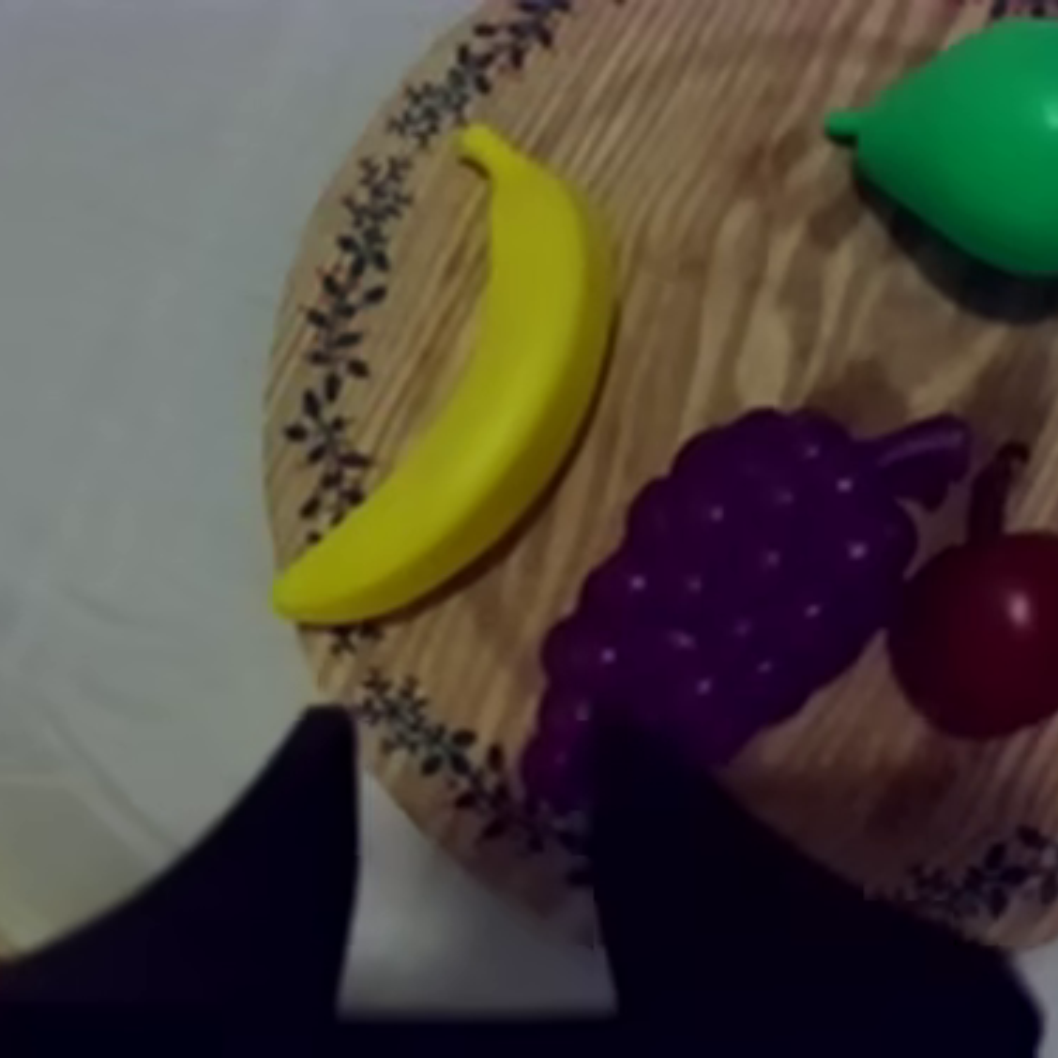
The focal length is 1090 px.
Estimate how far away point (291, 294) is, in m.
0.35
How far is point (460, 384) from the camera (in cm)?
30.0
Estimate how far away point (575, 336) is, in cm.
29.4
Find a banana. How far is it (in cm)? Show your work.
Pixel: (468, 479)
Endpoints: (385, 611), (562, 182)
Span in pixels = sqrt((562 - 385)**2 + (611 - 182)**2) = 464 px
Physical span ~ 13.3 cm
Depth = focal length * physical span / span in pixels = 1090 * 13.3 / 464 = 31.2 cm
